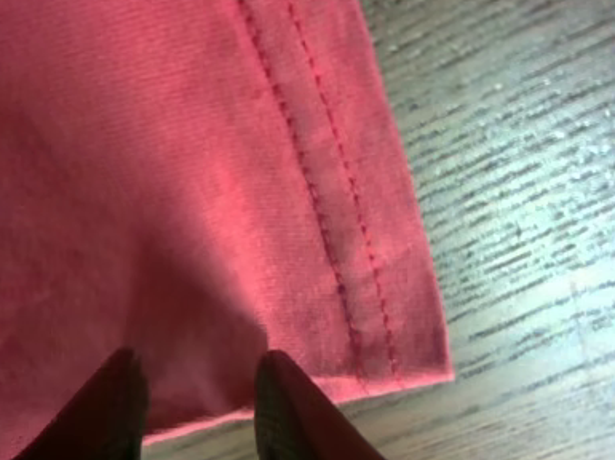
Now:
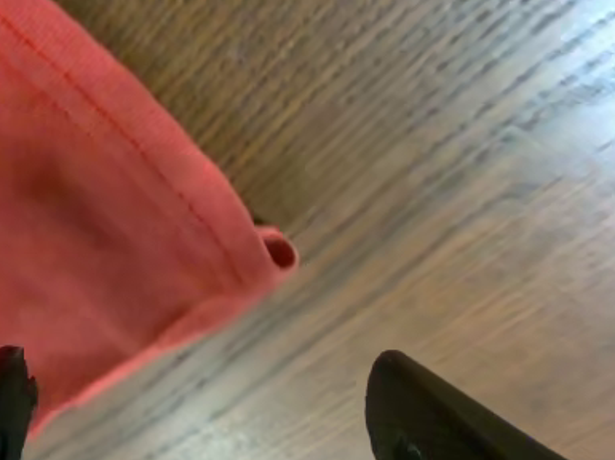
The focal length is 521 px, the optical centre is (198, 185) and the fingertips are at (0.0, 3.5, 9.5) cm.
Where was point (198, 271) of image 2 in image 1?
[321, 343]
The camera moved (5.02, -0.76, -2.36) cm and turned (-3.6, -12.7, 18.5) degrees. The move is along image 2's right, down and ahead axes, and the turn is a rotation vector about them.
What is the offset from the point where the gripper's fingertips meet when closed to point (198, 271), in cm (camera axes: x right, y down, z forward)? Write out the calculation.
In image 1: (321, 343)
Lens distortion: small
Without the rotation = (321, 343) rotated by (3.6, 12.7, -18.5) degrees = (491, 251)
Parallax in x = 491 - 198 = 293 px
Pixels from centre = 491 - 198 = 293 px
Depth = (focal length · move right - pixels from centre · move ahead) / parallax = (521 · 5.02 - 293 · (-2.36)) / 293 = (2615.42 - (-691.48)) / 293 = 3306.9 / 293 = 11.3 cm
Right of the camera = (x - centre x) · depth / focal length = (198 - 198) · 11.3 / 521 = 0.0 cm
Down from the camera = (y - centre y) · depth / focal length = (271 - 185) · 11.3 / 521 = 1.9 cm
From the fingertips = (right, down, depth) - fingertips = (0.0, 1.9, 11.3) - (0.0, 3.5, 9.5) = (0.0, -1.6, 1.8) cm
If I closed now, would that point be between the fingertips? no
